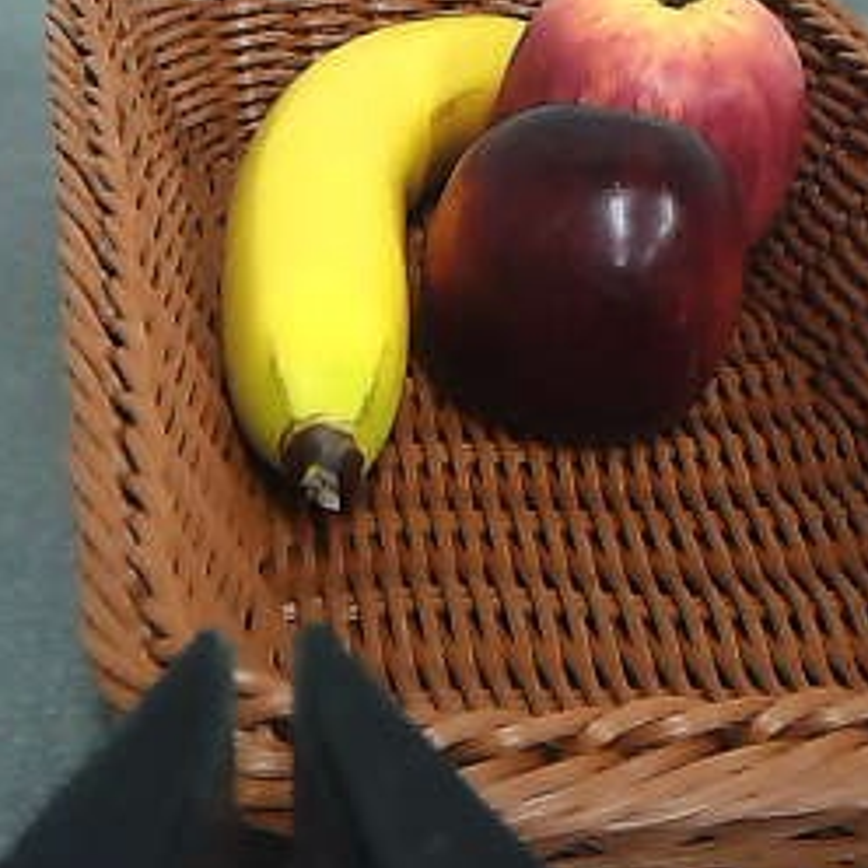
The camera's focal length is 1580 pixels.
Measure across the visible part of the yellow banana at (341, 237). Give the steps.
Actual span ≈ 4.1 cm
Edges: (229, 201), (405, 259)
Span in the image = √((405 - 229)² + (259 - 201)²) = 185 px
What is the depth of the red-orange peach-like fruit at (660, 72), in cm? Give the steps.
Actual span ≈ 6.4 cm
Edges: (542, 7), (799, 149)
Span in the image = √((799 - 542)² + (149 - 7)²) = 294 px
Distance from the camera = focal length × actual span / span in the image = 1580 × 6.4 / 294 = 34.4 cm
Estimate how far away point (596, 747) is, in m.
0.192
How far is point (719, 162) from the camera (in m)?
0.313
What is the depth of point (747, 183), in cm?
34.4
